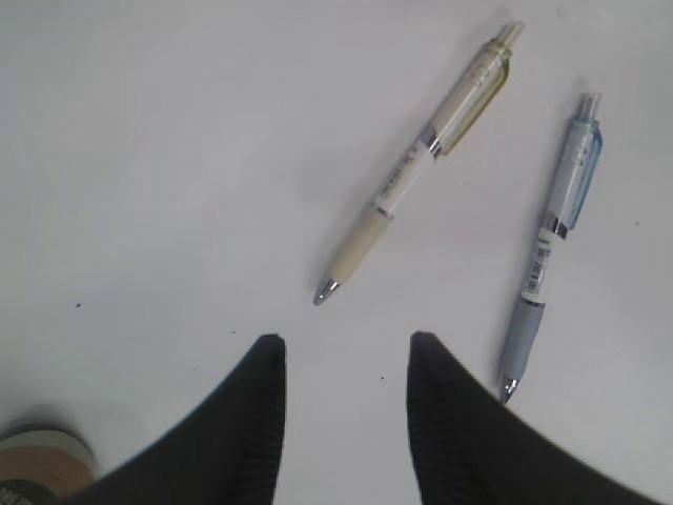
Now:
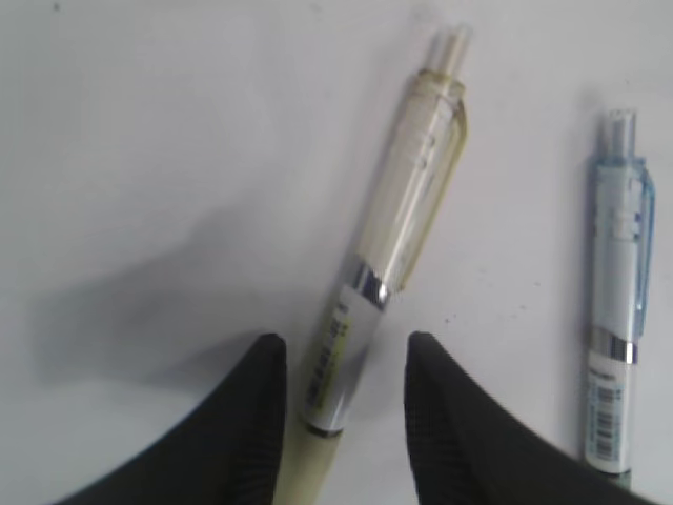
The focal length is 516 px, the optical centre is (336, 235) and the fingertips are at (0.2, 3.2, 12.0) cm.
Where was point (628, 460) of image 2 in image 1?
[544, 297]
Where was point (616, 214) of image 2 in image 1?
[575, 148]
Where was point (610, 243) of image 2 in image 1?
[567, 164]
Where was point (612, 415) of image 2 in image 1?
[542, 265]
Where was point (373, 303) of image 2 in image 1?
[430, 151]
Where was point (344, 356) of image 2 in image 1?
[408, 175]
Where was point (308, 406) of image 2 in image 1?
[380, 197]
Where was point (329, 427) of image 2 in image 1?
[388, 211]
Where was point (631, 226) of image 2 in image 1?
[581, 156]
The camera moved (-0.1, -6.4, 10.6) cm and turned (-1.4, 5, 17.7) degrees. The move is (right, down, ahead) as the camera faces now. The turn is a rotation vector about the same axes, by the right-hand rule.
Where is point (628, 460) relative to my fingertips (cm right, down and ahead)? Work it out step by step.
In image 1: (544, 297)
Lens distortion: small
Without the rotation = (544, 297) rotated by (1.4, -5, -17.7) degrees = (500, 225)
Shift in y = 225 − 460 = -235 px
Pixels from centre = 225 − 235 = -10 px
Depth = (focal length × move down − pixels from centre × move ahead) / shift = (516 × (-6.4) − (-10) × 10.6) / (-235) = (-3302.4 − (-106)) / (-235) = -3196.4 / (-235) = 13.6 cm
Right of the camera = (x − centre x) × depth / focal length = (628 − 336) × 13.6 / 516 = 7.7 cm
Down from the camera = (y − centre y) × depth / focal length = (460 − 235) × 13.6 / 516 = 5.9 cm
Offset = (right, down, depth) − fingertips = (7.7, 5.9, 13.6) − (0.2, 3.2, 12.0) = (7.5, 2.7, 1.6) cm
Is that point where the fingertips would close? no
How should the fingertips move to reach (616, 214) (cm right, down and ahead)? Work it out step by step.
In image 1: (575, 148)
Lens distortion: small
Without the rotation = (575, 148) rotated by (1.4, -5, -17.7) degrees = (486, 78)
Shift in y = 78 − 214 = -136 px
Pixels from centre = 78 − 235 = -157 px
Depth = (focal length × move down − pixels from centre × move ahead) / shift = (516 × (-6.4) − (-157) × 10.6) / (-136) = (-3302.4 − (-1664.2)) / (-136) = -1638.2 / (-136) = 12.0 cm
Right of the camera = (x − centre x) × depth / focal length = (616 − 336) × 12.0 / 516 = 6.5 cm
Down from the camera = (y − centre y) × depth / focal length = (214 − 235) × 12.0 / 516 = -0.5 cm
Offset = (right, down, depth) − fingertips = (6.5, -0.5, 12.0) − (0.2, 3.2, 12.0) = (6.3, -3.7, 0.0) cm
Is that point where the fingertips would close? no
